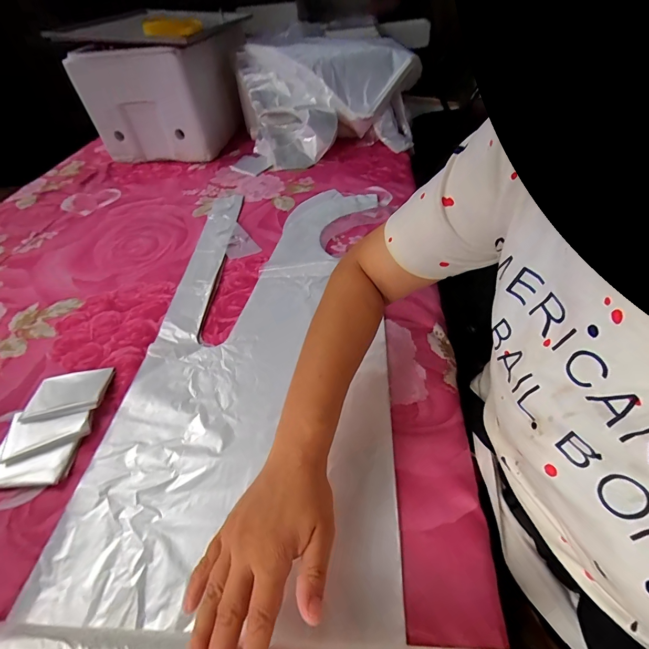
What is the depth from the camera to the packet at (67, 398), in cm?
42.1
